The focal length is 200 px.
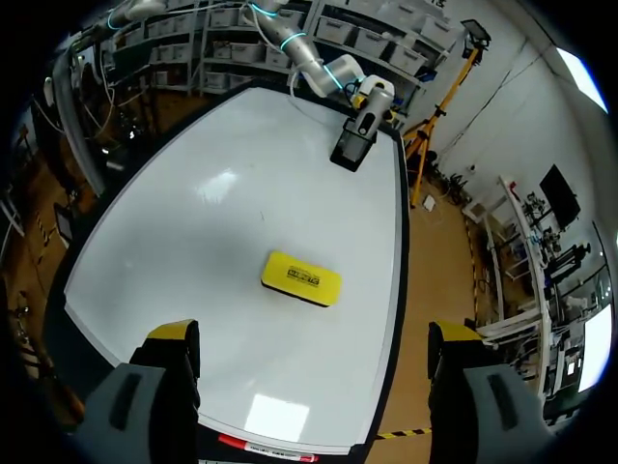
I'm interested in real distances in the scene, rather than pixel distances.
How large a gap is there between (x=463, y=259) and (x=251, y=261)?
2103mm

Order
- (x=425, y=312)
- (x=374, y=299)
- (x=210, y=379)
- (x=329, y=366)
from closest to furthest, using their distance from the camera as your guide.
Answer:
(x=210, y=379) → (x=329, y=366) → (x=374, y=299) → (x=425, y=312)

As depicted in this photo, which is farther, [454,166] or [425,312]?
[454,166]

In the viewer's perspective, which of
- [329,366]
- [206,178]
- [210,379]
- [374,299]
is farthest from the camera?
[206,178]

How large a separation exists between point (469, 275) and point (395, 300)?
6.206 ft

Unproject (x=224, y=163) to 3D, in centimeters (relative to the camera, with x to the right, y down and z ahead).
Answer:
(-18.6, -15.1, 37.7)

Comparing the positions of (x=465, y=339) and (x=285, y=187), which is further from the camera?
(x=285, y=187)

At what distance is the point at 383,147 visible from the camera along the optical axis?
1.951ft

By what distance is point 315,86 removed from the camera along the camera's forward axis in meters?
0.450

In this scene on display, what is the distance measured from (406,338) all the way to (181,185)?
1390 mm

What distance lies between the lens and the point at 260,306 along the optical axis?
0.267 metres

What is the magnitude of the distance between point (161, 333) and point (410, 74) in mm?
2039

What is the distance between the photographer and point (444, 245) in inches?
64.56

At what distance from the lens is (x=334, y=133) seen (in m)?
0.546

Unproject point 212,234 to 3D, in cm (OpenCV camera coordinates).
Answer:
(-16.2, -0.3, 29.8)

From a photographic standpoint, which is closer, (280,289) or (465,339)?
(465,339)

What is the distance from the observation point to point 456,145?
191.3 cm

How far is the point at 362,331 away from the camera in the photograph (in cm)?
28.7

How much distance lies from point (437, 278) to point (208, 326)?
1.673 metres

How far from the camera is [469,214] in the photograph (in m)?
2.041

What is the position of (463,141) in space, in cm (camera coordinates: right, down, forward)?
(187.1, -118.3, 182.2)

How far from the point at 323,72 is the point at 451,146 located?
94.55 inches

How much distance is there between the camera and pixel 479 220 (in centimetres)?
203.4
